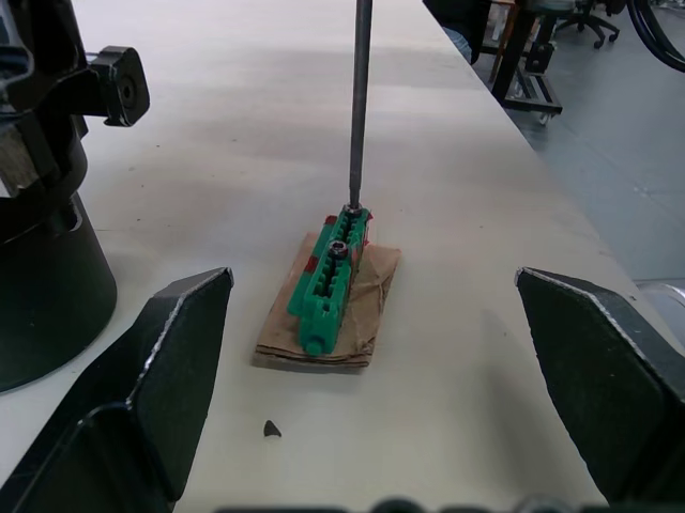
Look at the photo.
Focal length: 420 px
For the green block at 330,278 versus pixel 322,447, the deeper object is the green block at 330,278.
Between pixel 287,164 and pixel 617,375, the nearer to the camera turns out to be pixel 617,375.
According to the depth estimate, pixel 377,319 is 0.12 metres from the camera.
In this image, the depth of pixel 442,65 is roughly 0.29 metres.
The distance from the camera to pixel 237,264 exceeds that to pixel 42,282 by 0.05 metres.
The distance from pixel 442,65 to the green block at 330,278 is 0.24 metres.
